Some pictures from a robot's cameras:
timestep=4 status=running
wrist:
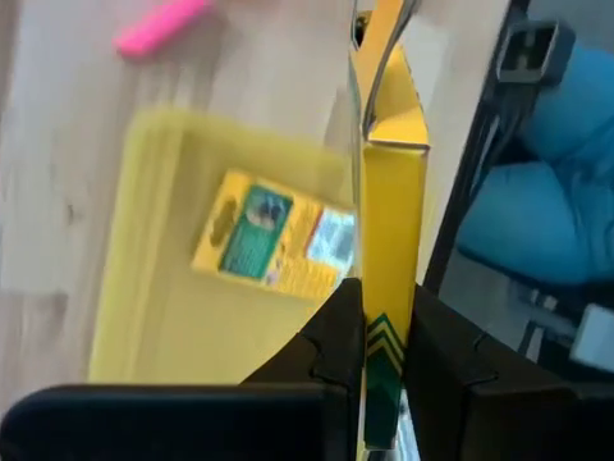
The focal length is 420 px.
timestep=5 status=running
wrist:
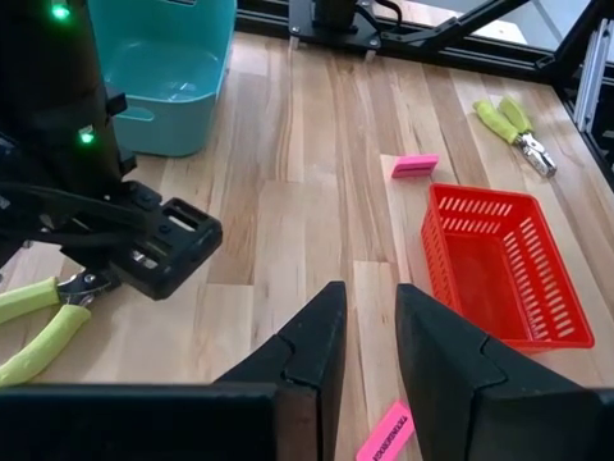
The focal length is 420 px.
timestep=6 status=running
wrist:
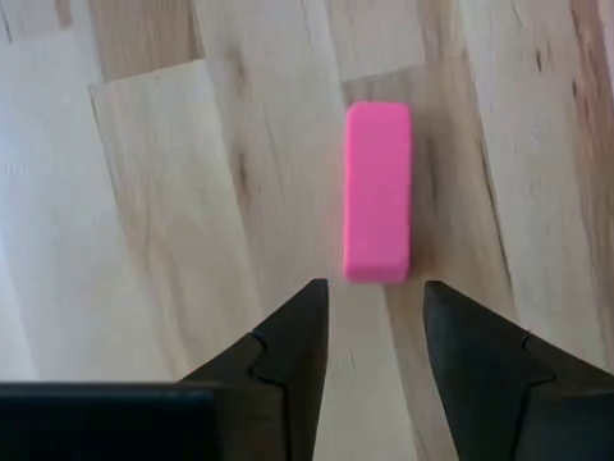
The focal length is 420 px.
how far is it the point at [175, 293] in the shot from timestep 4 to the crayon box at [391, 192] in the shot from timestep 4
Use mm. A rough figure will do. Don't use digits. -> two hundred fifty millimetres
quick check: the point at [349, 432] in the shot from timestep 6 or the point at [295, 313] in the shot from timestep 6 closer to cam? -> the point at [295, 313] in the shot from timestep 6
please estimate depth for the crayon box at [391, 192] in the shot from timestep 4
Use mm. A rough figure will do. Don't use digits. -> seventy millimetres
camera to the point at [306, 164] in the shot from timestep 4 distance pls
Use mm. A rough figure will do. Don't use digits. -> three hundred four millimetres
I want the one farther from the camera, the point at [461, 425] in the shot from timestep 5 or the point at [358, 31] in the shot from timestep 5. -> the point at [358, 31] in the shot from timestep 5
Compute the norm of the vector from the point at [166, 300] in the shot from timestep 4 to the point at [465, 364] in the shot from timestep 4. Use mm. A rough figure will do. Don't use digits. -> two hundred sixty millimetres
